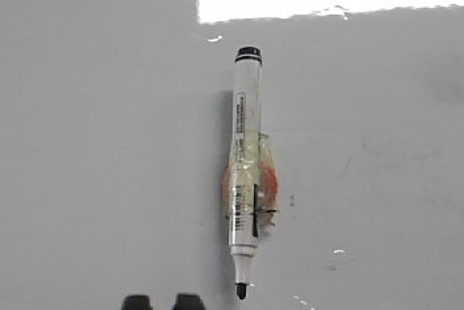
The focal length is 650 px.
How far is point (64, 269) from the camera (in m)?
0.344
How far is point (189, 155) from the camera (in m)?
0.368
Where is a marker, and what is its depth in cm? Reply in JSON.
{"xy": [245, 165], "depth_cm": 34.1}
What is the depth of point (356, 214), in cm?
35.8
